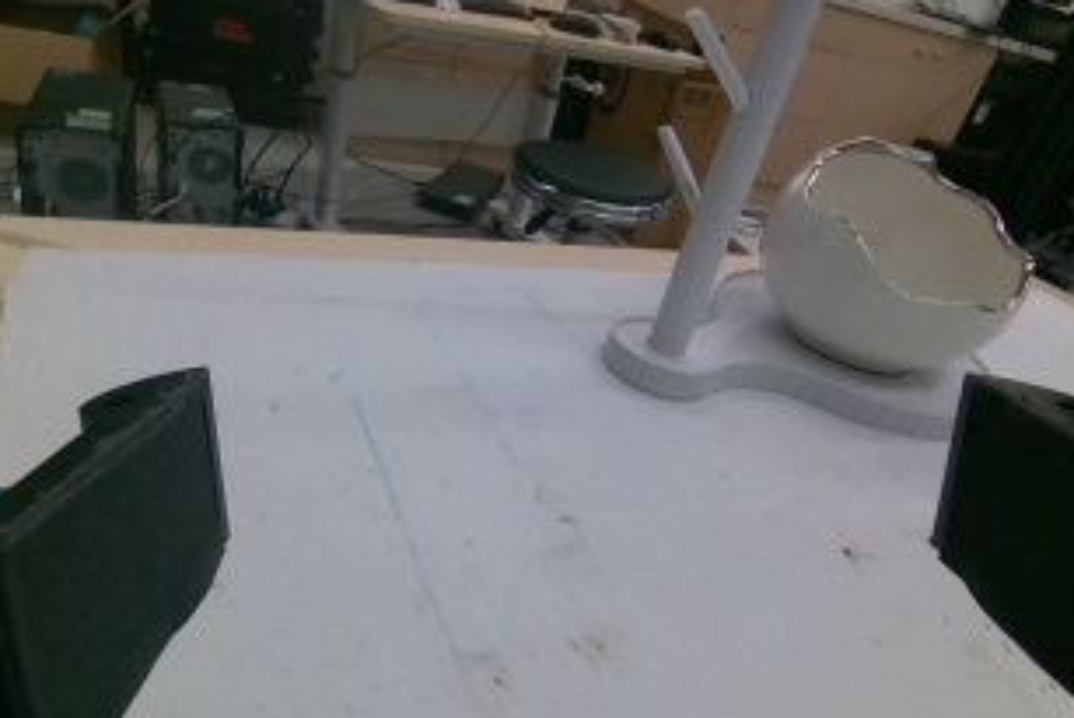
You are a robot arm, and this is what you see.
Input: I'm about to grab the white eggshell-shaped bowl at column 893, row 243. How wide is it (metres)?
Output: Roughly 0.126 m.
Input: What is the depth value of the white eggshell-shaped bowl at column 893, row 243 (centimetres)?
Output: It's about 44.7 cm away.
